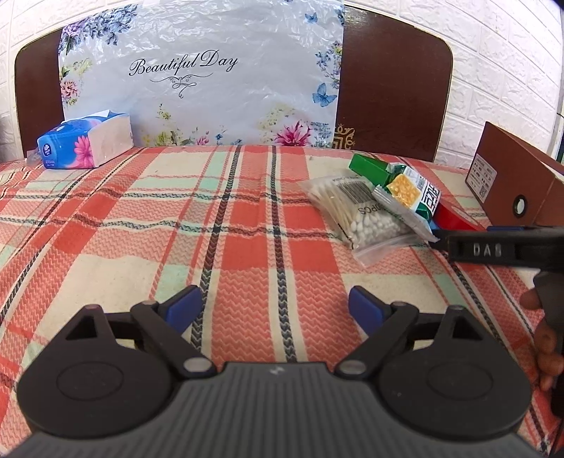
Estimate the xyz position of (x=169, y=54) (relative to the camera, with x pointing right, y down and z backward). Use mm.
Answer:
(-155, -258, -305)

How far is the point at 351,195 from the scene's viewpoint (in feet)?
0.71

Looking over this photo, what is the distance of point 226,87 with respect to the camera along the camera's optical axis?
0.34 meters

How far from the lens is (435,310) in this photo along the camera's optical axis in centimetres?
15.1

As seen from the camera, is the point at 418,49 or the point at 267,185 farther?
the point at 418,49

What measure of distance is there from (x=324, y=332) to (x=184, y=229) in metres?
0.13

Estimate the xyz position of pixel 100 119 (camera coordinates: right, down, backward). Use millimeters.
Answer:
(-239, -150, -282)

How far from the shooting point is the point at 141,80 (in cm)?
32.1

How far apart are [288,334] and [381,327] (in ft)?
0.22

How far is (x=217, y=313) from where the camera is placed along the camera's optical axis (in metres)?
0.14

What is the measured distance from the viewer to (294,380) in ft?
0.18

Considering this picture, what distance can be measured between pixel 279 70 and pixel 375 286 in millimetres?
322

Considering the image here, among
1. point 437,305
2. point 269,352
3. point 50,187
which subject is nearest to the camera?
point 269,352

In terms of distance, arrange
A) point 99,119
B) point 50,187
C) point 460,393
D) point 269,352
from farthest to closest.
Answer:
point 99,119 → point 50,187 → point 269,352 → point 460,393

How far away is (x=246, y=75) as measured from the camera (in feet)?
1.10

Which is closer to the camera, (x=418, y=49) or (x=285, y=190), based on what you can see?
(x=285, y=190)

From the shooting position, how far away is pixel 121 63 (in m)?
0.30

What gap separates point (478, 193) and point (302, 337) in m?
0.33

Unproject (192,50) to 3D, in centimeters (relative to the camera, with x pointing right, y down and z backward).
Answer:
(-11.8, -25.8, -30.7)

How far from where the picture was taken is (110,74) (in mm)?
305

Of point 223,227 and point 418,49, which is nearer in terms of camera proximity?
point 223,227

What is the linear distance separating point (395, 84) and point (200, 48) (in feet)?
1.00

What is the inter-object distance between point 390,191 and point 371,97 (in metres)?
0.23
